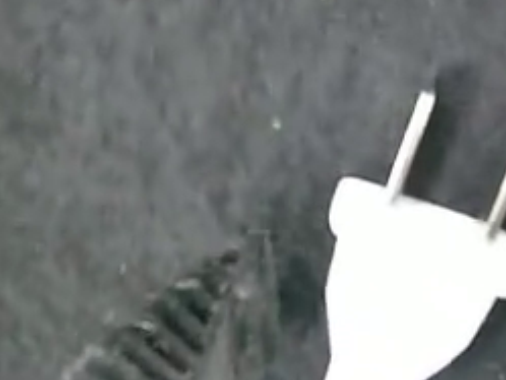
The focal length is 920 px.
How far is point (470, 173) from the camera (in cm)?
11.5
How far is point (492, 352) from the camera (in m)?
0.122
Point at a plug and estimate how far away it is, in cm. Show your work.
Pixel: (405, 318)
Endpoints: (327, 285), (494, 305)
Span in the image = √((494 - 327)² + (305 - 285)²) = 168 px
Real span ≈ 2.1 cm
Depth = focal length · real span / span in the image = 920 · 2.1 / 168 = 11.5 cm
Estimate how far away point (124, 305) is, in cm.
12.4
